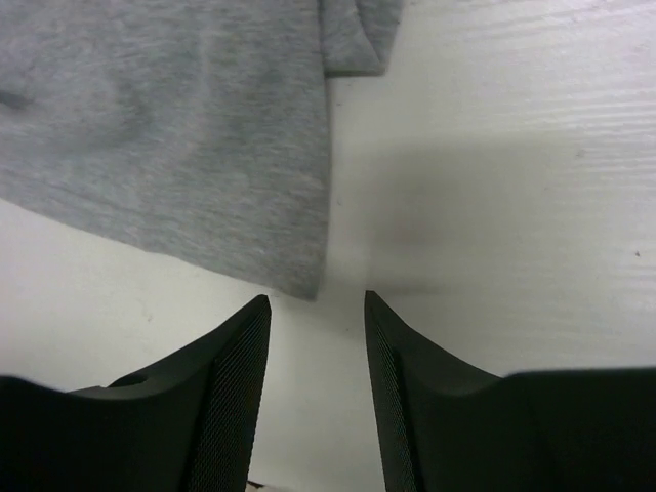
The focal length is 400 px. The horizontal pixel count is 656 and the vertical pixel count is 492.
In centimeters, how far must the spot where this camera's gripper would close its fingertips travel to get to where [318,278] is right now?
1.3

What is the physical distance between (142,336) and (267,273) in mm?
97

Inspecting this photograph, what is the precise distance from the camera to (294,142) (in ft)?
0.473

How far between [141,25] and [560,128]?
0.153m

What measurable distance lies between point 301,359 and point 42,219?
6.56 inches

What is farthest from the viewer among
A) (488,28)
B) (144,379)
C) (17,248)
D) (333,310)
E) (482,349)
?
(17,248)

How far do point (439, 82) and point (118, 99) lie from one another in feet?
0.438

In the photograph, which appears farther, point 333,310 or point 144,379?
point 333,310

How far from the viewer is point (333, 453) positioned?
18.7 centimetres

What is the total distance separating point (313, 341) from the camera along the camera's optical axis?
0.558 ft

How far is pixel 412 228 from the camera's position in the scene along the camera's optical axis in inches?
5.39

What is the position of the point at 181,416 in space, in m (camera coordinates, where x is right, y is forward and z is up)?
(-0.022, 0.061, -0.025)

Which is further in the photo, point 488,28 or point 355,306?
point 355,306

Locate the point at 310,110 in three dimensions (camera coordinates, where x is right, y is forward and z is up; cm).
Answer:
(-0.7, 13.8, 4.8)

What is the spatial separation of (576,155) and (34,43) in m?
0.223

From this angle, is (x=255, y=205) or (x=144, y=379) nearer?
(x=144, y=379)

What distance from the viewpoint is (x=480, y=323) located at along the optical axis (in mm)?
138

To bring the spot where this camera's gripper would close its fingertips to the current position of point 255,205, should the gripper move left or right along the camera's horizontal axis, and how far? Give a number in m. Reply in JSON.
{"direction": "left", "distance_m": 0.024}

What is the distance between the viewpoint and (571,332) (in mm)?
127

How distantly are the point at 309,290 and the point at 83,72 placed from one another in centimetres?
13.7

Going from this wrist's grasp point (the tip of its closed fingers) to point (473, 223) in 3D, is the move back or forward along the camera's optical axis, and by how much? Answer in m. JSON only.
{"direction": "back", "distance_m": 0.021}

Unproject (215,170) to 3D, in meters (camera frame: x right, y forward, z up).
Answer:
(-0.046, 0.162, 0.032)

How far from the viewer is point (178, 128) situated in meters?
0.163

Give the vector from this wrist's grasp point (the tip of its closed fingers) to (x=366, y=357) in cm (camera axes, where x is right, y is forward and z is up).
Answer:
(2.0, 1.3, -2.4)

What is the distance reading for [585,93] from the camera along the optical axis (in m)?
0.106

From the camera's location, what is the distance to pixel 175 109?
16.0 centimetres

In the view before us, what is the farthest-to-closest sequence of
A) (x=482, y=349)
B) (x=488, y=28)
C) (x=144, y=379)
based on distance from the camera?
(x=482, y=349) > (x=488, y=28) > (x=144, y=379)
